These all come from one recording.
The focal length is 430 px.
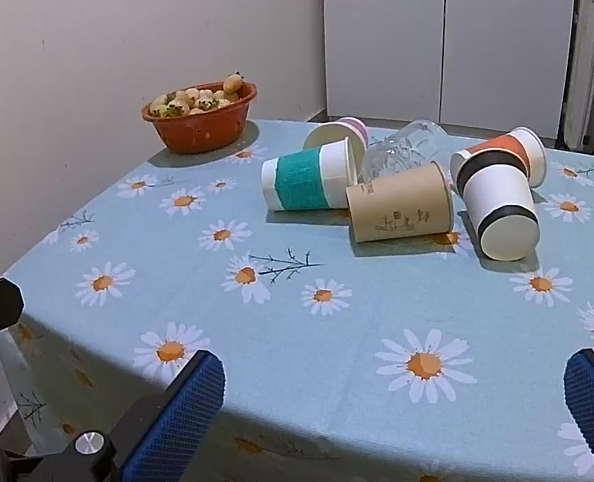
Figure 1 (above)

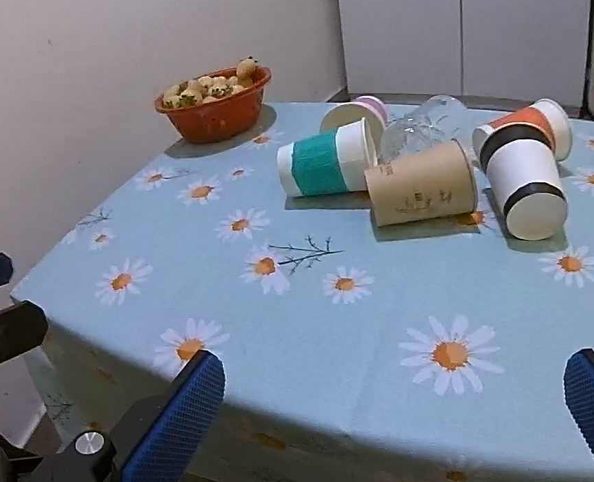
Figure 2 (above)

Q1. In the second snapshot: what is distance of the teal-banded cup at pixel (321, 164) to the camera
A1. 39.7 centimeters.

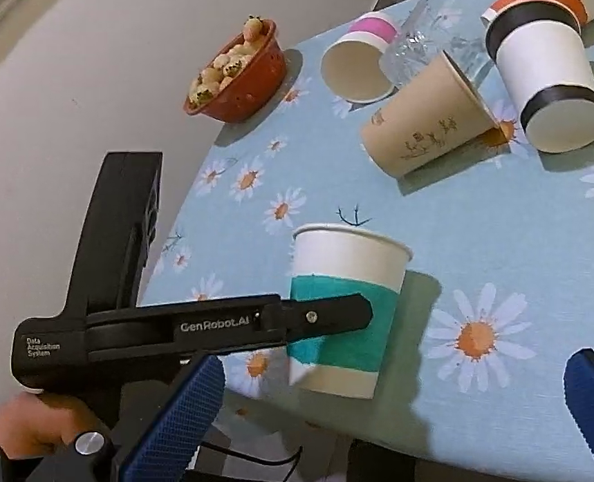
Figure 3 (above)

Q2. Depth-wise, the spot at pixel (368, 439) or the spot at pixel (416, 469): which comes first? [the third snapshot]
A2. The spot at pixel (368, 439).

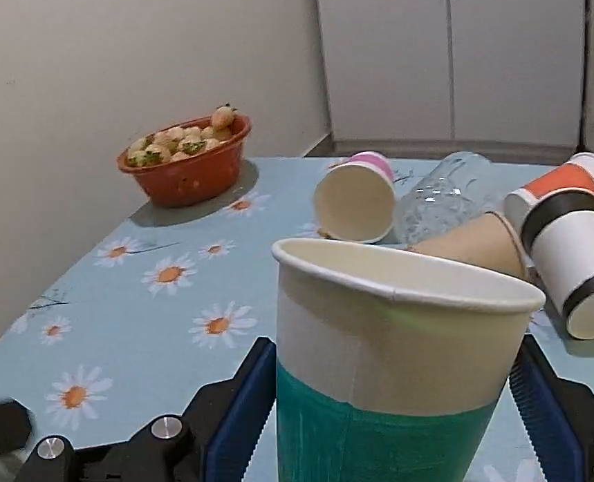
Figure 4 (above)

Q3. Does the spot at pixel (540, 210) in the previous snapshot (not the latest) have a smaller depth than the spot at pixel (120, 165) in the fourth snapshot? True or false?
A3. True.

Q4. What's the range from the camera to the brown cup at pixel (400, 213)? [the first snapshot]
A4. 35.5 centimeters.

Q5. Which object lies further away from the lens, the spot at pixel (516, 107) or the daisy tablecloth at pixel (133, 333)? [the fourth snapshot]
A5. The spot at pixel (516, 107).

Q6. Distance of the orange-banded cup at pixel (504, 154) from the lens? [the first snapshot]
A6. 36.1 centimeters.

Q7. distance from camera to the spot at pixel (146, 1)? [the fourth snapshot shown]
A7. 80.0 centimeters.

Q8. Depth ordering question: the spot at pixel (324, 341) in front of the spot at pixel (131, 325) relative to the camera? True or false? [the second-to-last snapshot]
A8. False.

